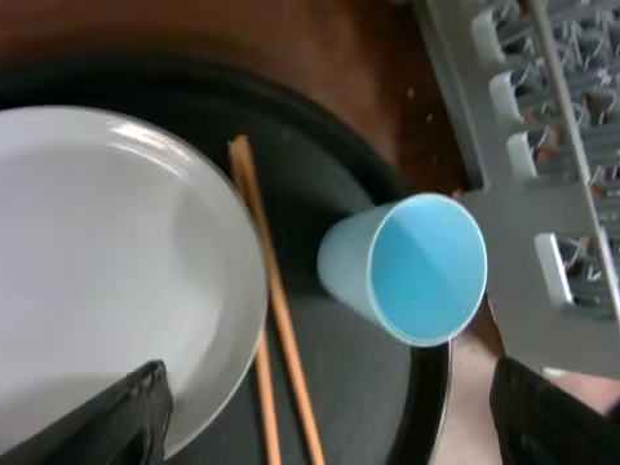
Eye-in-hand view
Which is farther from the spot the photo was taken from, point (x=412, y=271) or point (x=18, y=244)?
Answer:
point (x=412, y=271)
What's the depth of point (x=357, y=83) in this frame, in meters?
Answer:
0.300 m
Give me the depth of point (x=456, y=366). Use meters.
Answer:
0.333 m
